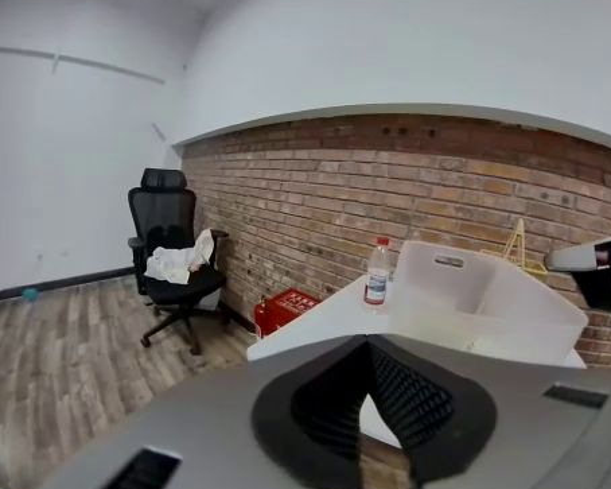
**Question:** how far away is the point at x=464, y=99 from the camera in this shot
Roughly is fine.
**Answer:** 402 mm

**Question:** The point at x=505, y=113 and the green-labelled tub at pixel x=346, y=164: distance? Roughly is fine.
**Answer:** No green-labelled tub in view

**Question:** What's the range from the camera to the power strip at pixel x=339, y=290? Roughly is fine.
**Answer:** Not in this picture

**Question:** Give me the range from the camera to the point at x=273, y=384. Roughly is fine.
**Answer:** 66 mm

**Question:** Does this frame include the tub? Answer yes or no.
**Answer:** Yes

